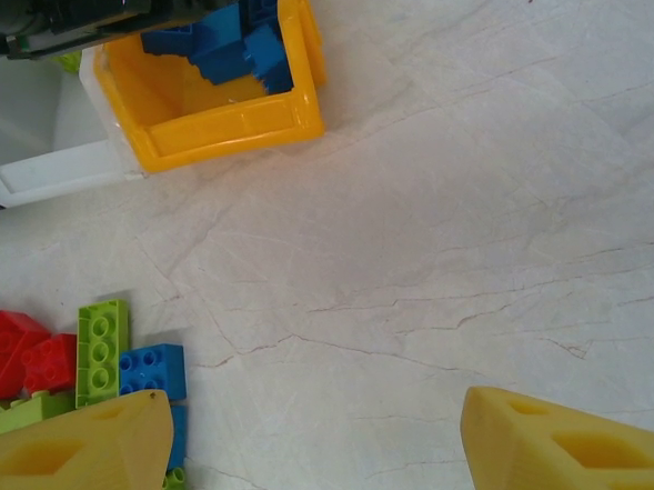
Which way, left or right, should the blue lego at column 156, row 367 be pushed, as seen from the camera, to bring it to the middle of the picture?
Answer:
right
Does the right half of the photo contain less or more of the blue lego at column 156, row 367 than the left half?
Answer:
less
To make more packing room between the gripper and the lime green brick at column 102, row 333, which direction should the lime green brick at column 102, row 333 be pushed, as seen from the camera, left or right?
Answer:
left
